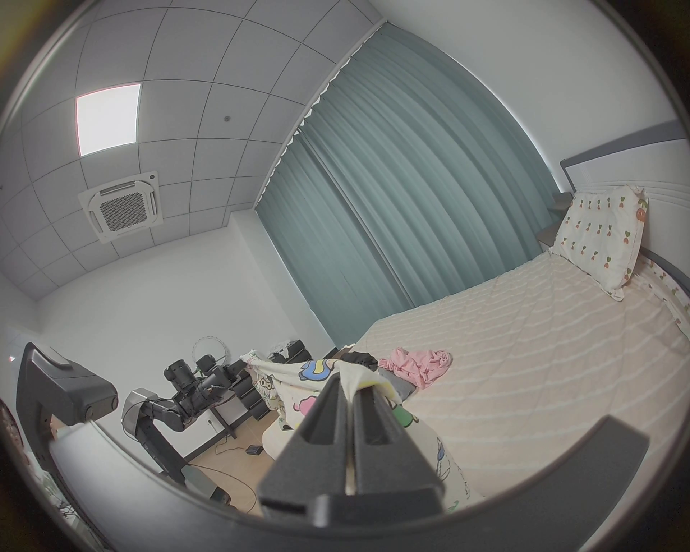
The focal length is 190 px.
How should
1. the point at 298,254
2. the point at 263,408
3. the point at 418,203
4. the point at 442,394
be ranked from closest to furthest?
the point at 442,394 → the point at 418,203 → the point at 263,408 → the point at 298,254

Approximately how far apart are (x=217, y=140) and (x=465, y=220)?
2594 mm

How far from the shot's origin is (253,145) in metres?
1.87

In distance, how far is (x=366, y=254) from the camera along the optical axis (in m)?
2.07

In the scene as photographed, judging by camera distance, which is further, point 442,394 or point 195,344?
point 195,344

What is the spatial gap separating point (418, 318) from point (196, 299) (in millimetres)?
2940

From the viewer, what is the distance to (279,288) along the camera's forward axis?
2.88 m

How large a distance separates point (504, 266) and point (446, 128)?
124.6 centimetres

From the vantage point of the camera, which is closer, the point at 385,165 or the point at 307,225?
the point at 385,165

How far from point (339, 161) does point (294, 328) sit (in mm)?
2374

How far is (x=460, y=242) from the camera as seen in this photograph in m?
1.45

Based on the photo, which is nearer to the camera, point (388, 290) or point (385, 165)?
point (385, 165)

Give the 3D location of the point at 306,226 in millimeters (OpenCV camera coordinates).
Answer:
(-523, -688, 2472)

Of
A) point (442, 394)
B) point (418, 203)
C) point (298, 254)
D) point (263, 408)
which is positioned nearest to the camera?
point (442, 394)

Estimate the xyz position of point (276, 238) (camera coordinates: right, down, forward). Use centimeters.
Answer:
(-114.4, -63.7, 300.5)

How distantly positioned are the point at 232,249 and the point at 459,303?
335.9 centimetres

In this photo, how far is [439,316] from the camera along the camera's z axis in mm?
1156

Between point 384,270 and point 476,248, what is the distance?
37.34 inches

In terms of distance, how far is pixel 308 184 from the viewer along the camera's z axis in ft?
7.20

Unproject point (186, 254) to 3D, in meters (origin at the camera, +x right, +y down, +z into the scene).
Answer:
(-2.541, -0.347, 2.421)

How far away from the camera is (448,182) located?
4.361 feet

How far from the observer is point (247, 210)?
3.02m

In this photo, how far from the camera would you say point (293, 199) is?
7.992 ft
